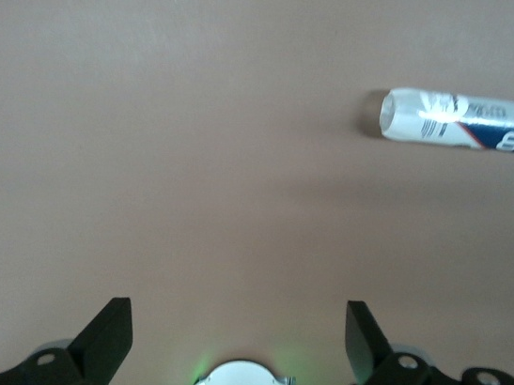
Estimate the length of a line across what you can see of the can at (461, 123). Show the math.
True span: about 6.9 cm
Edges: (459, 145), (464, 96)
Apparent span = sqrt((464 - 459)^2 + (145 - 96)^2) = 49 px
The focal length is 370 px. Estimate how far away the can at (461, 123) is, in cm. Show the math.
Depth = focal length * true span / apparent span = 370 * 6.9 / 49 = 52.1 cm
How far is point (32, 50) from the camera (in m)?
0.54
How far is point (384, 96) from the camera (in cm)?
57.0
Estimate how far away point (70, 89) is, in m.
0.56
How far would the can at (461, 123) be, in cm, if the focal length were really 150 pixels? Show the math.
Depth = focal length * true span / apparent span = 150 * 6.9 / 49 = 21.1 cm
